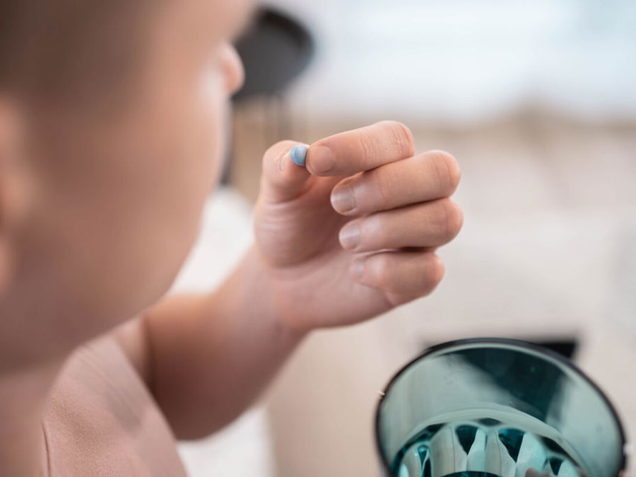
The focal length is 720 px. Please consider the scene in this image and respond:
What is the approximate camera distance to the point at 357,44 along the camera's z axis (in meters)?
2.11

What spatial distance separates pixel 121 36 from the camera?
0.78 feet

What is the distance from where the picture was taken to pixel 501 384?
1.07 ft

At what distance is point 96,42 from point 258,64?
111 cm

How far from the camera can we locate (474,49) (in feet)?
7.17

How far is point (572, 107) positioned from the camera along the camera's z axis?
226 centimetres

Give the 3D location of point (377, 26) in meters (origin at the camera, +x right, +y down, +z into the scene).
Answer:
(0.17, -0.62, 2.10)

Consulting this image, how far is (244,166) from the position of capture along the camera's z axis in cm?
196

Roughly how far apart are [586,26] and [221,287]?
1.88 meters

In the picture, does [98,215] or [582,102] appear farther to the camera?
[582,102]

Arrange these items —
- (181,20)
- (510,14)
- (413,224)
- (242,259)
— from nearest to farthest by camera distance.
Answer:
(181,20) → (413,224) → (242,259) → (510,14)

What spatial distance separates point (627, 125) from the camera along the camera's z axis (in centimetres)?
225

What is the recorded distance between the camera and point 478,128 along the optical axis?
7.35 feet

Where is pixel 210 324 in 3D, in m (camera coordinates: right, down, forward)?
(-0.09, 0.07, 0.61)

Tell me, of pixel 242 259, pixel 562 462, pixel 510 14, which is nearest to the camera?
pixel 562 462

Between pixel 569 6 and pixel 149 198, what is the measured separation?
6.92 ft

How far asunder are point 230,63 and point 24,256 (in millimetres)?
135

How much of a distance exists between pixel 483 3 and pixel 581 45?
339 millimetres

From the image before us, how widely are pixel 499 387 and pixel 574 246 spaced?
1.16m

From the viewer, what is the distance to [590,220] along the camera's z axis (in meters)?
1.54

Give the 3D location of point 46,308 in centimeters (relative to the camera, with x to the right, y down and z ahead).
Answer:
(-10, 3, 26)

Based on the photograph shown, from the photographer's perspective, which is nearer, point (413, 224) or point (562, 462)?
point (562, 462)

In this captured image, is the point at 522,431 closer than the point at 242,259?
Yes
